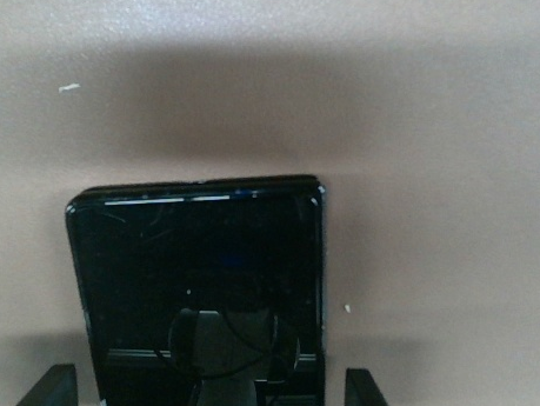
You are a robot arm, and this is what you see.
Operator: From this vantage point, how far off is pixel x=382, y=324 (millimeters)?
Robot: 147mm
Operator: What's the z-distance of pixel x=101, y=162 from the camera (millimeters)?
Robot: 125mm
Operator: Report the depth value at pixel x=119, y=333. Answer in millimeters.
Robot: 132mm
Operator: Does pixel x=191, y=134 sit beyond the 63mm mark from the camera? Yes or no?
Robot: yes
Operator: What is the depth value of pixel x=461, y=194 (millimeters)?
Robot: 135mm
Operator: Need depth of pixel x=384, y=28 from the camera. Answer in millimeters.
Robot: 119mm
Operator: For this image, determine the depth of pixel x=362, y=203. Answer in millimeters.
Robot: 134mm
